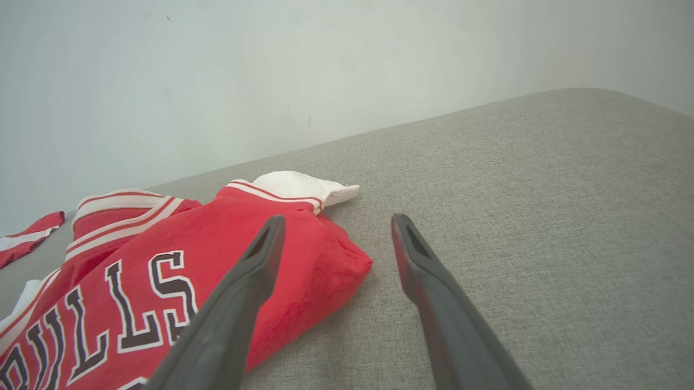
How far into the scene is pixel column 186, row 216, counting from the camera? -> 196 millimetres
What's the distance from my viewpoint to pixel column 607, row 213? -> 171 millimetres
Which of pixel column 136, row 363 and pixel column 378, row 145 is the camera farther from? -> Pixel column 378, row 145
camera to pixel column 428, row 156 distance pls -> 281 millimetres
Compare the depth of pixel column 304, row 94 and pixel column 204, row 315; which is closer to the camera? -> Pixel column 204, row 315
